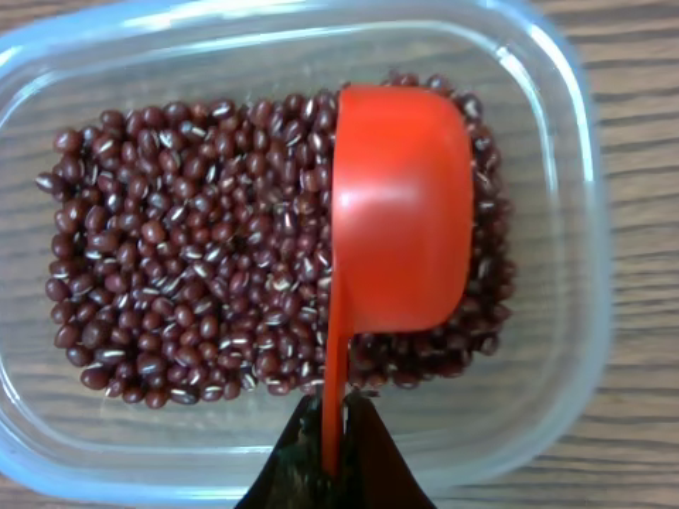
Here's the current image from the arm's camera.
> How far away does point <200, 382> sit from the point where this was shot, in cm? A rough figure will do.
14 cm
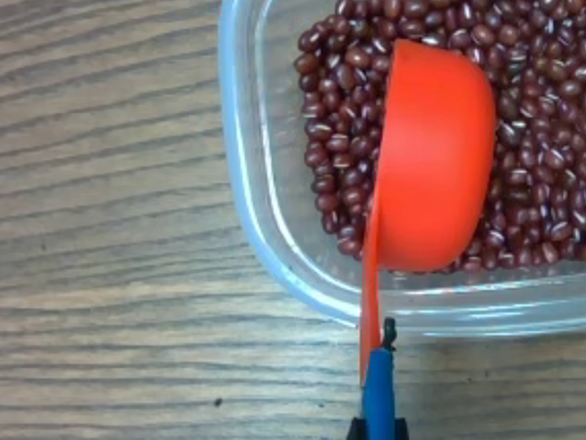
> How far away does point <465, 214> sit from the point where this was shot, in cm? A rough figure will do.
16 cm
